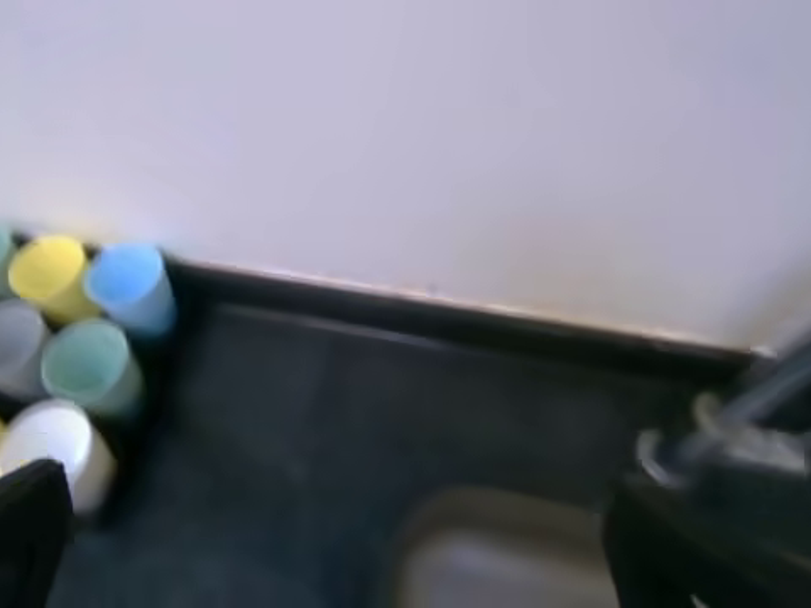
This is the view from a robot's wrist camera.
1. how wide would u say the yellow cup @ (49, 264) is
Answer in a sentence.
From the image, the width of the yellow cup @ (49, 264) is estimated at 6.8 cm.
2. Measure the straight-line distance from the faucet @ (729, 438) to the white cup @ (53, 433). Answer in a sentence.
The distance separating the faucet @ (729, 438) and the white cup @ (53, 433) is roughly 52.5 cm.
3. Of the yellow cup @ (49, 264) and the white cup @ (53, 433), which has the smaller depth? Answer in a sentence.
When the yellow cup @ (49, 264) and the white cup @ (53, 433) are compared by distance to the camera, the closer is the white cup.
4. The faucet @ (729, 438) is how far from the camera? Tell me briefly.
The faucet @ (729, 438) sits 41.4 cm from the camera.
